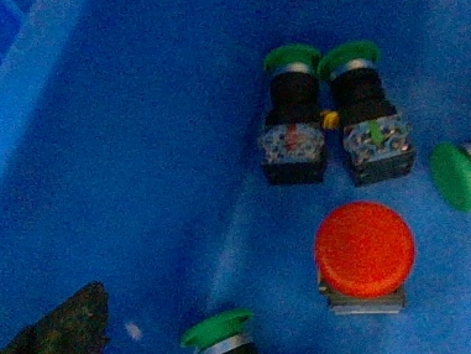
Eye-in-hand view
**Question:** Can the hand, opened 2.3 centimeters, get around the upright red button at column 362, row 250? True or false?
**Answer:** False.

